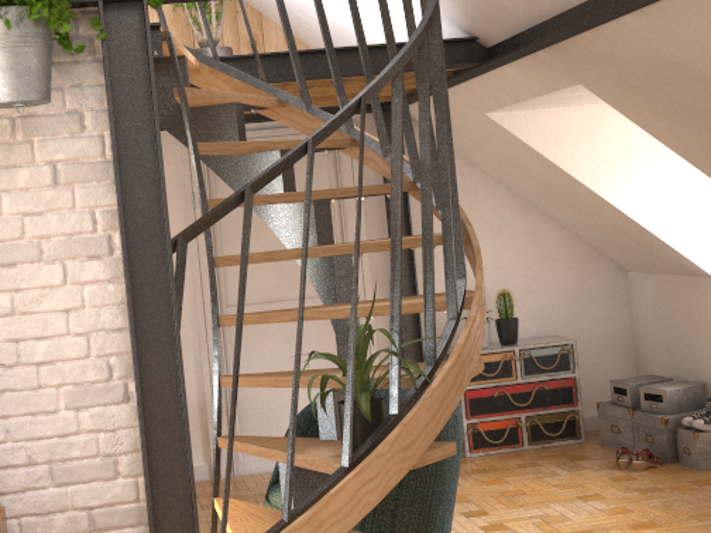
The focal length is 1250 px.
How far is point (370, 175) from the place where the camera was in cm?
856

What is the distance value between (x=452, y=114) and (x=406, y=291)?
1.34 m

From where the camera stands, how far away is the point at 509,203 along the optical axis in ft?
28.8

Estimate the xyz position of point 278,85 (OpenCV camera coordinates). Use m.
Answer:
(-0.42, -0.98, 6.71)

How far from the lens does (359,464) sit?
3994 mm

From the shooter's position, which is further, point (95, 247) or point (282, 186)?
point (282, 186)

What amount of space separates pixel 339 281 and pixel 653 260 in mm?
3856

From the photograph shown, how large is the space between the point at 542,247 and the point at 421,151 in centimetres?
463

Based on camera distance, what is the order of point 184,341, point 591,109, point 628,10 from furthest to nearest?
point 184,341, point 591,109, point 628,10

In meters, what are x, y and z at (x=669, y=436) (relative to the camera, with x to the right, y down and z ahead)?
(1.88, 1.02, 7.66)

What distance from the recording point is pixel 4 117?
3.49 m

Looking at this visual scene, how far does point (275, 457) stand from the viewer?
4405 millimetres

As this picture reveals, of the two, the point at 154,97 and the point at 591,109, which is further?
the point at 591,109

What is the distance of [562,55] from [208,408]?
3.73 m

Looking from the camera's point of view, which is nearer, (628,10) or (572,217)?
(628,10)

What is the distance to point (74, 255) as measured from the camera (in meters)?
3.54

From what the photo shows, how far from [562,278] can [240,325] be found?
536cm

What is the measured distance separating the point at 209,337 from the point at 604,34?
3.94 metres

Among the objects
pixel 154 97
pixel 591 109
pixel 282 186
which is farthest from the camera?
pixel 591 109

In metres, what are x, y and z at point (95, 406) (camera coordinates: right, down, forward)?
(-0.75, 0.40, 3.56)

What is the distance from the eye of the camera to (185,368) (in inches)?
328

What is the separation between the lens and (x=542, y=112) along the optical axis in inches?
295

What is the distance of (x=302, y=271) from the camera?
3.88 m
